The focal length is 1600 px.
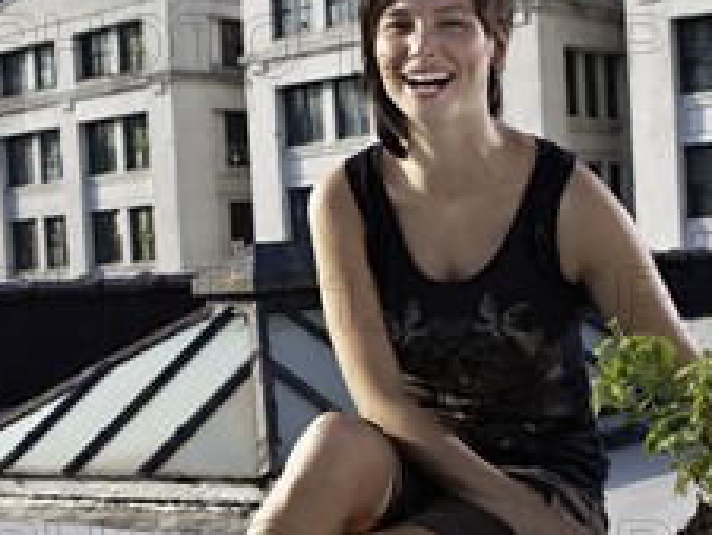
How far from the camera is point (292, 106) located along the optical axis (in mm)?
54940

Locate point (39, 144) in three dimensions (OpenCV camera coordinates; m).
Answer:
(-12.64, -4.92, 64.06)

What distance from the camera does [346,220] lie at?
4.41m

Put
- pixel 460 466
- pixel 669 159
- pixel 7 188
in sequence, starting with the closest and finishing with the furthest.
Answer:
pixel 460 466
pixel 669 159
pixel 7 188

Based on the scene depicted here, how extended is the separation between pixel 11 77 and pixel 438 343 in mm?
62830

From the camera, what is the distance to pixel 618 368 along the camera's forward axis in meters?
4.16

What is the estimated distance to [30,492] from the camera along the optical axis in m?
11.0

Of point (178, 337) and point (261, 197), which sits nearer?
point (178, 337)

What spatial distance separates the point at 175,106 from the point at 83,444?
48.4 m

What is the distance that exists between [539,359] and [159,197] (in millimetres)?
55533

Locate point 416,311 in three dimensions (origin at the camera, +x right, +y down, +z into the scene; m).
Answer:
(0.16, 0.12, 4.36)

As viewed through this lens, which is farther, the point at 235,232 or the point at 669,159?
the point at 235,232

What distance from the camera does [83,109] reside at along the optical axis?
61.6 meters

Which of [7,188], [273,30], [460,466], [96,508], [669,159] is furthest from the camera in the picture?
[7,188]

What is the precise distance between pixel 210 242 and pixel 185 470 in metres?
49.0

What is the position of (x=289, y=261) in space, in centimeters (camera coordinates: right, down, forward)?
(-49, -4, 1176)

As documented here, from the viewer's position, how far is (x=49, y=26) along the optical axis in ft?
206

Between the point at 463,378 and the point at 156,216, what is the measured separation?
5543cm

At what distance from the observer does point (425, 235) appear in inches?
174

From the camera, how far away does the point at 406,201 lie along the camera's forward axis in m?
4.47

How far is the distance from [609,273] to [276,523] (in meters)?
1.14

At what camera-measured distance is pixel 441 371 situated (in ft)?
14.4

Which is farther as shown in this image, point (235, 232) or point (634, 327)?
point (235, 232)
